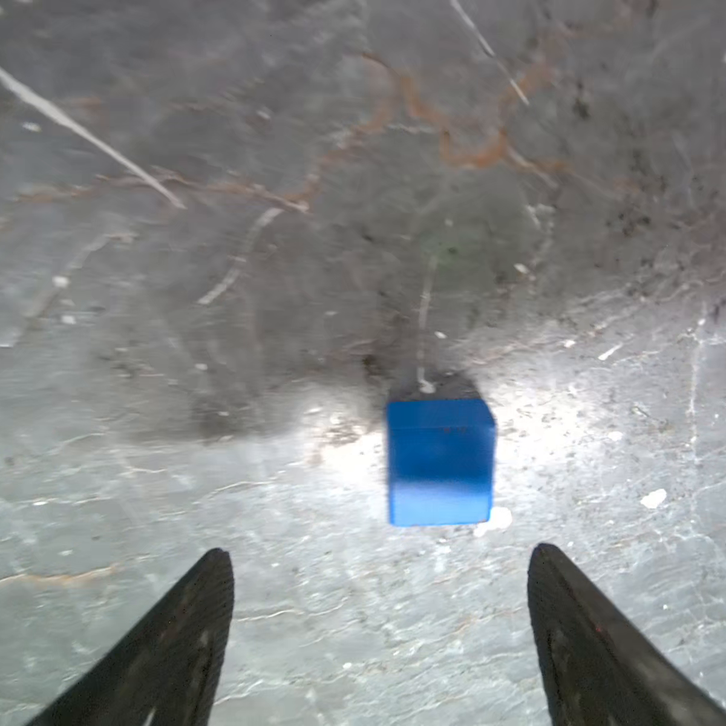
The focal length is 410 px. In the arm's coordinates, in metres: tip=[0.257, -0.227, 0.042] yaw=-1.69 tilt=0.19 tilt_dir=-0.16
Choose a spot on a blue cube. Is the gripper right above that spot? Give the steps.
Blue cube: at (440, 461)
Spot straight below the gripper: (375, 483)
Gap right in the image ≈ 0.017 m
Gap up in the image ≈ 0.016 m
Image right, in the arm's axes = (cos(yaw), sin(yaw)) = (cos(-1.69), sin(-1.69)) = (-0.119, -0.993)
Image up, in the arm's axes = (-sin(yaw), cos(yaw)) = (0.993, -0.119)
Move = gap right × image right + gap up × image up = 0.017 × (-0.119, -0.993) + 0.016 × (0.993, -0.119) = (0.014, -0.019) m
Target = tip + move = (0.257, -0.227) + (0.014, -0.019) = (0.271, -0.246) m
Length of the move = √(0.014² + (-0.019)²) = 0.024 m
Lined up (within 0.02 m)? 0.024 ≥ 0.02, so no
